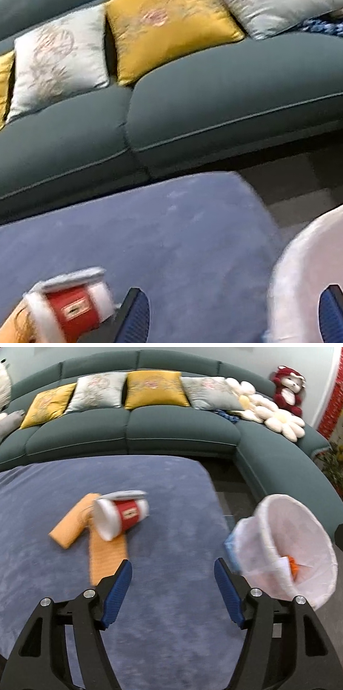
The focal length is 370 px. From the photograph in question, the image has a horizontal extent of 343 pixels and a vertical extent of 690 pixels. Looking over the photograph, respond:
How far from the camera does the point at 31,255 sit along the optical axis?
56.1 cm

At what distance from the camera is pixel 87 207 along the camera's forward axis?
616 mm

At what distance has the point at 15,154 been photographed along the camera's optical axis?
3.697 ft

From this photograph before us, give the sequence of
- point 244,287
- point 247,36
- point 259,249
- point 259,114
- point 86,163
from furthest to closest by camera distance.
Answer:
point 247,36, point 86,163, point 259,114, point 259,249, point 244,287

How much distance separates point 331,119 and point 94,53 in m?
0.844

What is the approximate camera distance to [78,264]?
1.667 ft

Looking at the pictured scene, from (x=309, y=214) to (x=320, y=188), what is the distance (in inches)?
4.73

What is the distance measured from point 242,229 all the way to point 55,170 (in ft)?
2.493

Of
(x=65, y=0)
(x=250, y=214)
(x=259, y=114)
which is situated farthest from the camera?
(x=65, y=0)

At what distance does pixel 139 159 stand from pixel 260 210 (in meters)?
0.614

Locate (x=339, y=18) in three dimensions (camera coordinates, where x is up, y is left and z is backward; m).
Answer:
(0.540, -0.550, -1.122)

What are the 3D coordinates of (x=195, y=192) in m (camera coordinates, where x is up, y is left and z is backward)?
(-0.031, -0.035, -0.551)

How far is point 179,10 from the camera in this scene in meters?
1.208

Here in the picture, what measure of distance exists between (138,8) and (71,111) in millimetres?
445

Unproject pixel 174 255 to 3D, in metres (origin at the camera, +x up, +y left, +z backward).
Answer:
(-0.104, -0.002, -0.460)

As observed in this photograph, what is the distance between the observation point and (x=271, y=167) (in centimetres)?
124.7

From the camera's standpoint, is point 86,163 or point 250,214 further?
point 86,163

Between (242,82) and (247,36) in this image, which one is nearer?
(242,82)

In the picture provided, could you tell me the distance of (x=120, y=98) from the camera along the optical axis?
3.804 feet

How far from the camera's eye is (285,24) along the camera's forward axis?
1.096m

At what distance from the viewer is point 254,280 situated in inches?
15.15

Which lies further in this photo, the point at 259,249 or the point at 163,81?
the point at 163,81

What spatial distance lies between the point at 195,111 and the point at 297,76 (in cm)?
28.8
